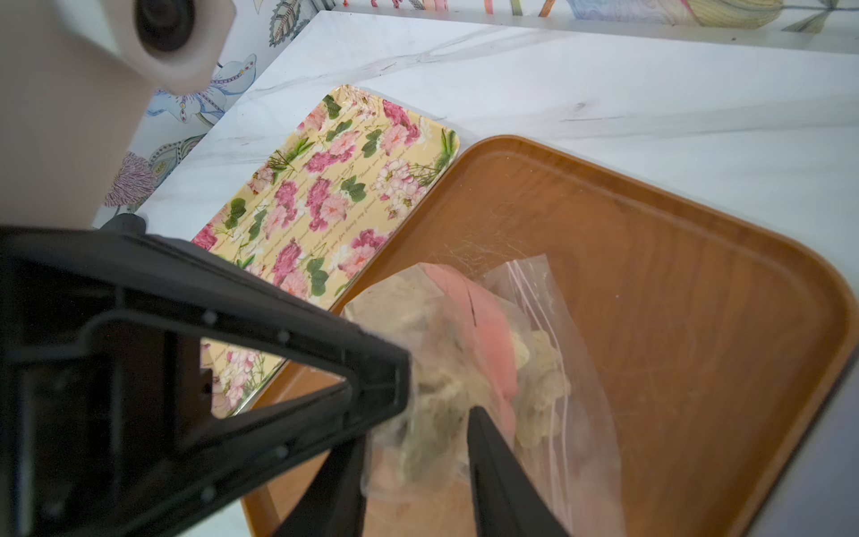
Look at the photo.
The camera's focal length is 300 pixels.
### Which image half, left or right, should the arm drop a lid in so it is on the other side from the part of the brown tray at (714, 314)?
left

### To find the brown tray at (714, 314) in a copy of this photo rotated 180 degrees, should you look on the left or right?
left

